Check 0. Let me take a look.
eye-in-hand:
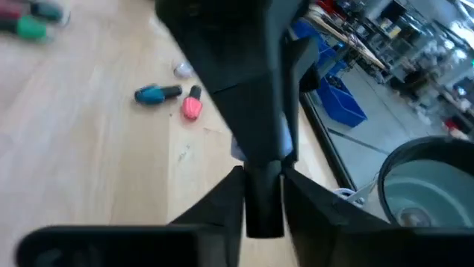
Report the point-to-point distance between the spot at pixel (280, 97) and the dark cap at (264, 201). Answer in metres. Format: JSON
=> {"answer_m": 0.04}
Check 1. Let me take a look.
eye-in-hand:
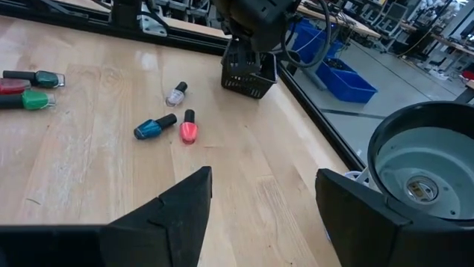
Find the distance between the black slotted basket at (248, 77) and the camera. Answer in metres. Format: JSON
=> {"answer_m": 0.45}
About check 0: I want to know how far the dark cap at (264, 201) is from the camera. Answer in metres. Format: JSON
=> {"answer_m": 0.10}
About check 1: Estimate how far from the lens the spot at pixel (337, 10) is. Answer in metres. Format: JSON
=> {"answer_m": 2.52}
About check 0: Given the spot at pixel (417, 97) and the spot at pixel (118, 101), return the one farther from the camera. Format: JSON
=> {"answer": "spot at pixel (417, 97)"}
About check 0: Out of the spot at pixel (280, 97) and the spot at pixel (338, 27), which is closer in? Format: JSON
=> {"answer": "spot at pixel (280, 97)"}
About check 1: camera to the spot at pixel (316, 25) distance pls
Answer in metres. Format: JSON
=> {"answer_m": 3.37}
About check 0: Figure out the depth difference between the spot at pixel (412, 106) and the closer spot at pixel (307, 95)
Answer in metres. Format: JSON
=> {"answer_m": 4.10}
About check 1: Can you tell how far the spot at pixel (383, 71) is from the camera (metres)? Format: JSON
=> {"answer_m": 4.34}
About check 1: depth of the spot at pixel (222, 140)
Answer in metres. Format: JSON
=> {"answer_m": 0.37}
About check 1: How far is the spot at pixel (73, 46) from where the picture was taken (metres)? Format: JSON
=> {"answer_m": 0.42}
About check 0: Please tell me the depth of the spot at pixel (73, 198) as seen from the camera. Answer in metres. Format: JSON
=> {"answer_m": 0.19}
